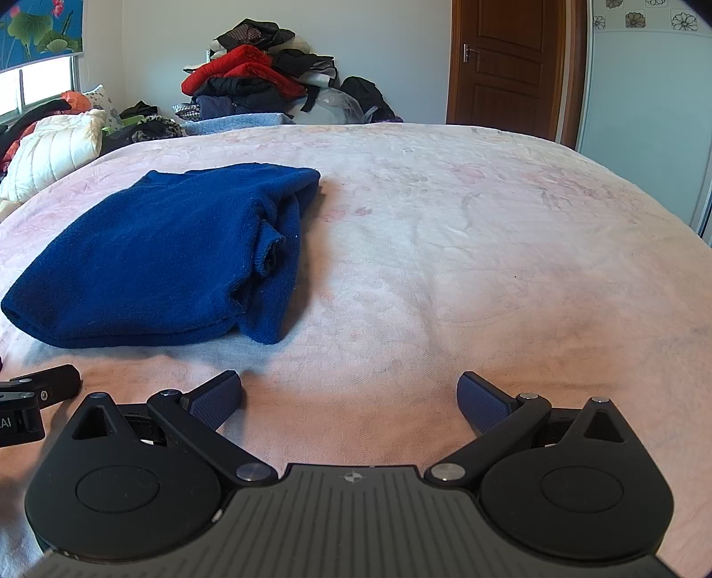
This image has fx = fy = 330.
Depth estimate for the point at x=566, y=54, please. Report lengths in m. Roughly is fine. ~1.30 m
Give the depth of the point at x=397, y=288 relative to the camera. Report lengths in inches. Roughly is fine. ~8 in
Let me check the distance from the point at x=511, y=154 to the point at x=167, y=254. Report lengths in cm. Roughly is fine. ~54 cm
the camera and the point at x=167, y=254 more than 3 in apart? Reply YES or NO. YES
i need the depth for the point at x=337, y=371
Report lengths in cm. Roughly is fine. ~16 cm
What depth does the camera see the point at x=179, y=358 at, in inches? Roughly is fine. ~6 in
